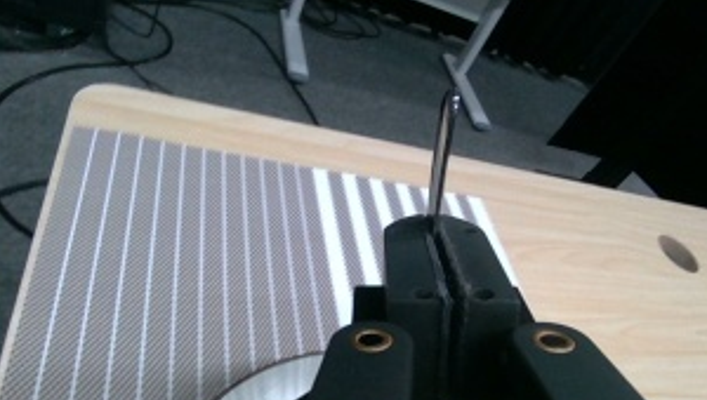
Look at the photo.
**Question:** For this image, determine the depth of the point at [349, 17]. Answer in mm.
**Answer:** Approximately 2183 millimetres

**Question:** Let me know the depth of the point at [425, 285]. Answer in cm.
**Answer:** Approximately 8 centimetres

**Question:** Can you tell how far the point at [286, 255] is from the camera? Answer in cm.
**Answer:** Approximately 31 centimetres

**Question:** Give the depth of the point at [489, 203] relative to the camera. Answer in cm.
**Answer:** Approximately 43 centimetres

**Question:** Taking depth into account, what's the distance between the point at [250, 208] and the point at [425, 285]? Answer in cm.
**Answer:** Approximately 26 centimetres

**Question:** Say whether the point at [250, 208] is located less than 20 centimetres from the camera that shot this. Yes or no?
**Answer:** No

